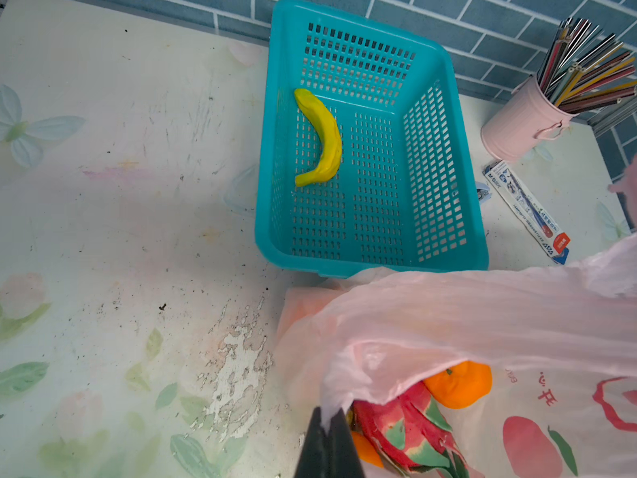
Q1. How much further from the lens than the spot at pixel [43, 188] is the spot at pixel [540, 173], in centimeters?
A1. Around 21 centimeters

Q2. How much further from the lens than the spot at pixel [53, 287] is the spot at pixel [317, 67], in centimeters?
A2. Around 14 centimeters

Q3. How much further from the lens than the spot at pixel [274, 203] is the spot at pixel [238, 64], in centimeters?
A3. Around 18 centimeters

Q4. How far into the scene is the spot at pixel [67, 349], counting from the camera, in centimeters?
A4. Around 28 centimeters

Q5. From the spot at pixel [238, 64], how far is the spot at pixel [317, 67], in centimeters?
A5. Around 13 centimeters

